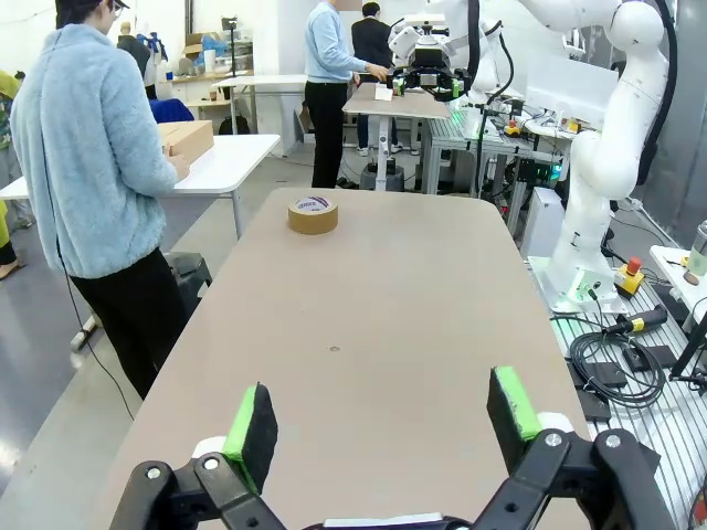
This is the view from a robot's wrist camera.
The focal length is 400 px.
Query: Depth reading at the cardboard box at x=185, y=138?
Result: 1215 millimeters.
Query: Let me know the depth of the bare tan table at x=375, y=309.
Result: It's 642 millimeters away.
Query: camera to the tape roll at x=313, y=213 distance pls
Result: Depth: 831 millimeters.
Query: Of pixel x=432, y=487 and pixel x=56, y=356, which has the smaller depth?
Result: It's pixel x=432, y=487.
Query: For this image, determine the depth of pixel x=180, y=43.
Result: Roughly 4465 millimeters from the viewpoint.
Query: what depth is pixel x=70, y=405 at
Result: The camera is 1373 millimeters from pixel x=70, y=405.
